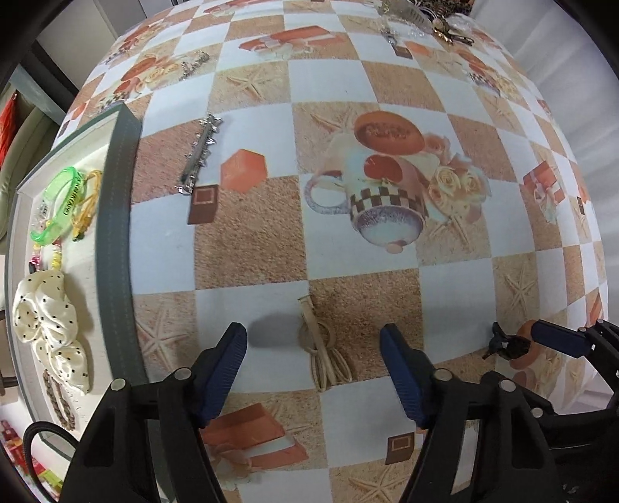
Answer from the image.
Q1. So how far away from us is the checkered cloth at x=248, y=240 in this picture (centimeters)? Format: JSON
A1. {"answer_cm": 13}

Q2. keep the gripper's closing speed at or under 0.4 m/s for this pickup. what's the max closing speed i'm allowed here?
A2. 0.4 m/s

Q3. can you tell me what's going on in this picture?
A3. a gripper is positioned over a small beige looped item on a patterned table, with hair accessories scattered around and more in a container on the left.

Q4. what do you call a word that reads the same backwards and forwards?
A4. a palindrome

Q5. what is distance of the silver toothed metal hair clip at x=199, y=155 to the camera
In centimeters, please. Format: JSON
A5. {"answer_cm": 14}

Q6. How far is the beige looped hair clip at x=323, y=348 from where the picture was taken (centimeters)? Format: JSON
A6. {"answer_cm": 13}

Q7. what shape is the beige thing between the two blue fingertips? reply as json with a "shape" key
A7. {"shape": "looped with a straight strip sticking up"}

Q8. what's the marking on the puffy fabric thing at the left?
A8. it's covered in small dark polka dots on a cream background.

